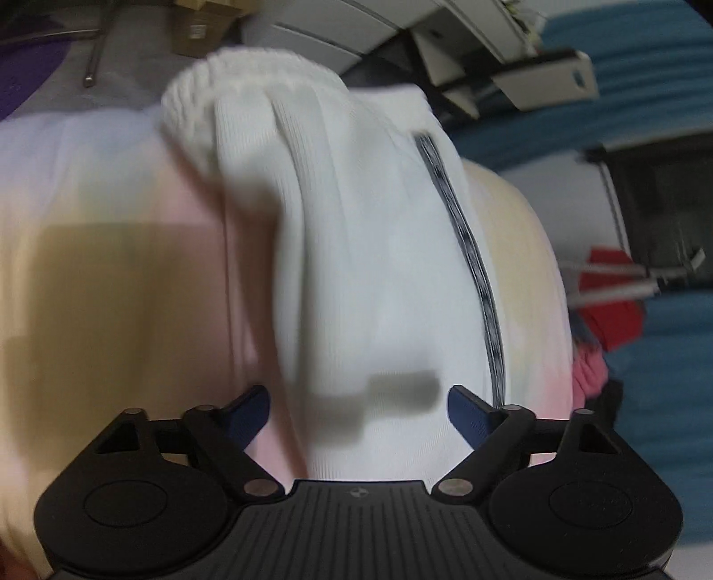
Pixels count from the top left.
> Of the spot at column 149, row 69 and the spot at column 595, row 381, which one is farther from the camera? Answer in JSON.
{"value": "spot at column 595, row 381"}
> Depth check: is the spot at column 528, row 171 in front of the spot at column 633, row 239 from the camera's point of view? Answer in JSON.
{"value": false}
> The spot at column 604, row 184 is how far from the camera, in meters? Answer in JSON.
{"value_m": 1.29}
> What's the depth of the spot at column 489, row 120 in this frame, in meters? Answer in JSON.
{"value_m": 1.25}
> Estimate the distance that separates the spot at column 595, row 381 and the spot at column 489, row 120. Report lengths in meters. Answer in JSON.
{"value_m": 1.28}
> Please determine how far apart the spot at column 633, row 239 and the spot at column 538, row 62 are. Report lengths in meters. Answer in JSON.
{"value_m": 1.08}
